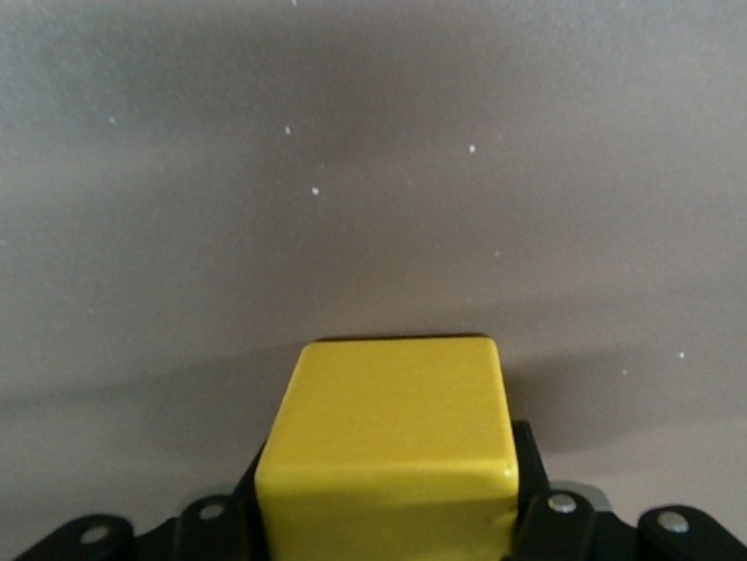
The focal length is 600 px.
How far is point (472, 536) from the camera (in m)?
0.119
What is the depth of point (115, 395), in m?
0.162
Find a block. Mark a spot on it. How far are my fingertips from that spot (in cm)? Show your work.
Where the fingertips would meet: at (402, 451), depth ≈ 16.4 cm
Block: at (387, 471), depth ≈ 11.5 cm
Ahead = object depth - fingertip depth = 11.5 - 16.4 = -4.9 cm
Right of the fingertips ≈ 0.0 cm
Down from the fingertips ≈ -1.4 cm
Distance = √(ahead² + right² + down²) = √((-4.9)² + 0.0² + (-1.4)²) = 5.1 cm
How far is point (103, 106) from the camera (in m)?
0.136
